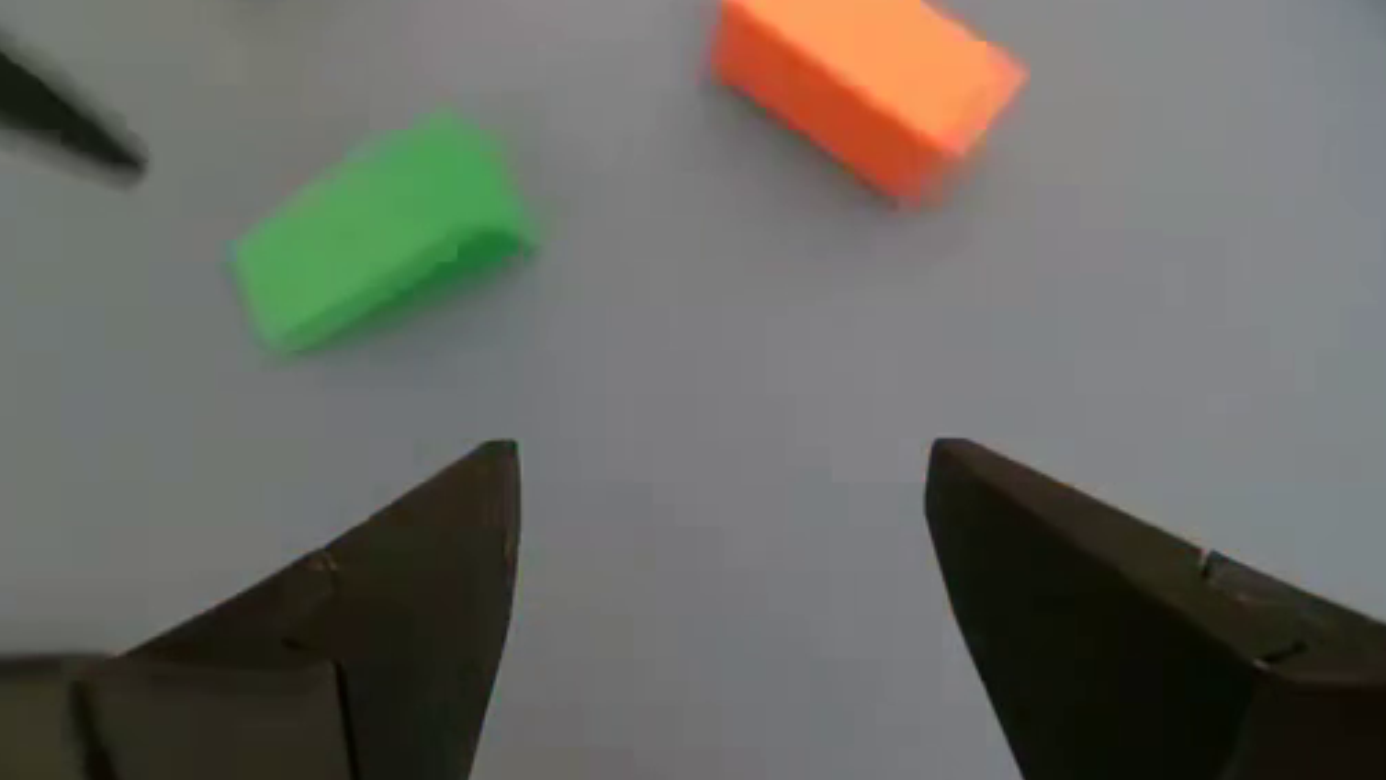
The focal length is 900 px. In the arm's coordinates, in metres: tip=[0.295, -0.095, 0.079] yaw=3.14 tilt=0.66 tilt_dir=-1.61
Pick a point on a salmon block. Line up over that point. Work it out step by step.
Salmon block: pixel (863, 53)
Going straight down, the gripper lands at: (673, 530)
Error right in the picture ≈ 0.041 m
Error up in the picture ≈ 0.098 m
Picture right, in the arm's axes = (cos(yaw), sin(yaw)) = (cos(3.14), sin(3.14)) = (-1.000, 0.002)
Picture up, in the arm's axes = (-sin(yaw), cos(yaw)) = (-0.002, -1.000)
Move = error right × picture right + error up × picture up = 0.041 × (-1.000, 0.002) + 0.098 × (-0.002, -1.000) = (-0.041, -0.098) m
New position = tip + move = (0.295, -0.095) + (-0.041, -0.098) = (0.254, -0.193) m
Distance to move = √((-0.041)² + (-0.098)²) = 0.106 m
Lined up before the move (within 0.02 m)? 0.106 ≥ 0.02, so no
